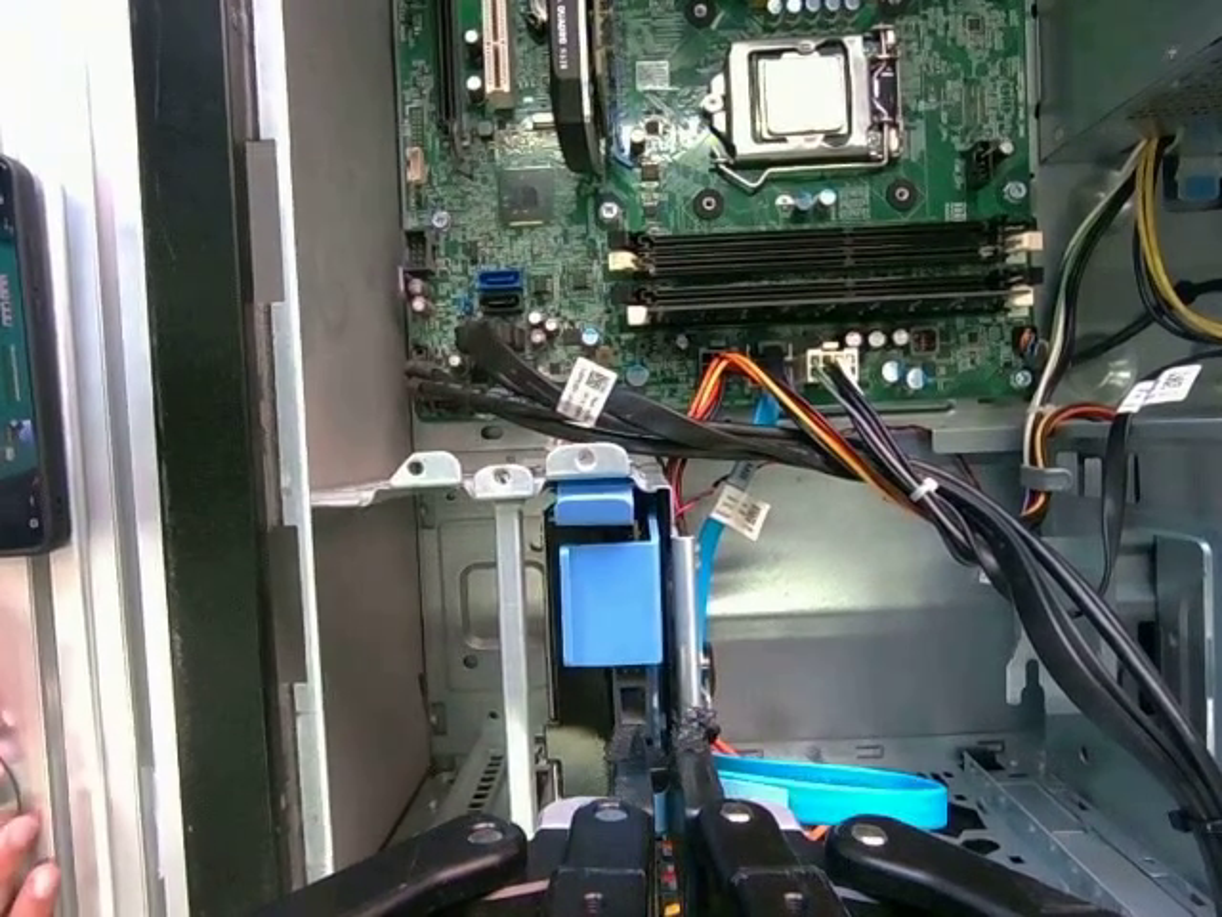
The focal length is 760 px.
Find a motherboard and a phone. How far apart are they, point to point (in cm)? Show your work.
Motherboard: at (655, 186), depth: about 29.4 cm
Phone: at (35, 526), depth: about 31.5 cm
Difference across the image: about 29.3 cm
Depth difference = 31.5 - 29.4 = 2.1 cm
Distance = sqrt(difference across the image^2 + depth difference^2) = sqrt(29.3^2 + 2.1^2) = 29.4 cm
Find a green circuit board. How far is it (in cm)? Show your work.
Pixel: (493, 199)
Edge pixels: (403, 203), (1032, 203)
Size in pixels = 1032 - 403 = 629 px
Real size: about 24.5 cm
Depth = focal length * real size / size in pixels = 760 * 24.5 / 629 = 29.6 cm
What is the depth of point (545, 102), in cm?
29.4
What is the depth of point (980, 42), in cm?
29.0
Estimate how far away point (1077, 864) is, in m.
0.227
